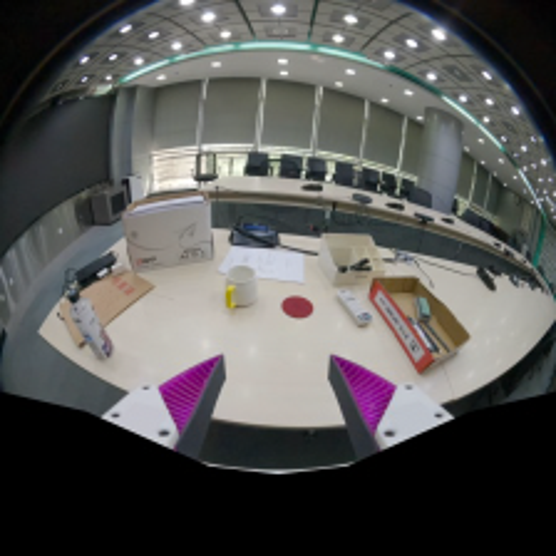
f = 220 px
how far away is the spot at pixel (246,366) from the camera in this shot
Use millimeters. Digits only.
437
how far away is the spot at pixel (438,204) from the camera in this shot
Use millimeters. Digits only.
3341
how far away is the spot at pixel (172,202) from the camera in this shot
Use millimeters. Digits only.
656
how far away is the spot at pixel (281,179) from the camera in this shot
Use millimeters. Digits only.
2576
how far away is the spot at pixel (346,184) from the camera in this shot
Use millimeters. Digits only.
4833
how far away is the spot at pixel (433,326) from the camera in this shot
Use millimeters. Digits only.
566
